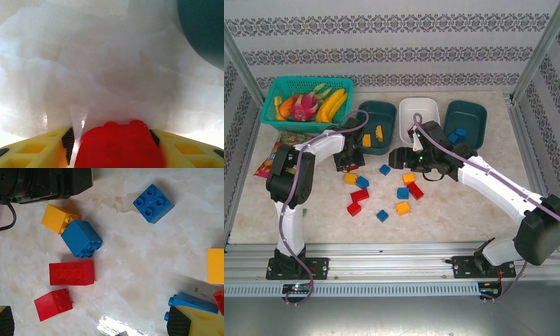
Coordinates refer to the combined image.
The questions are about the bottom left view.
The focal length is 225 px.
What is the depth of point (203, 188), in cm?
23.8
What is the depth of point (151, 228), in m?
0.267
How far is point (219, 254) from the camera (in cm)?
19.8
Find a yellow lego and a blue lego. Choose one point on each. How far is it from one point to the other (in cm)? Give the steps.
Yellow lego: at (59, 217), depth: about 30.7 cm
Blue lego: at (81, 237), depth: about 28.4 cm
Difference in the image plane: about 4.1 cm
Depth difference = 30.7 - 28.4 = 2.3 cm
Distance = sqrt(difference in the image plane^2 + depth difference^2) = sqrt(4.1^2 + 2.3^2) = 4.7 cm
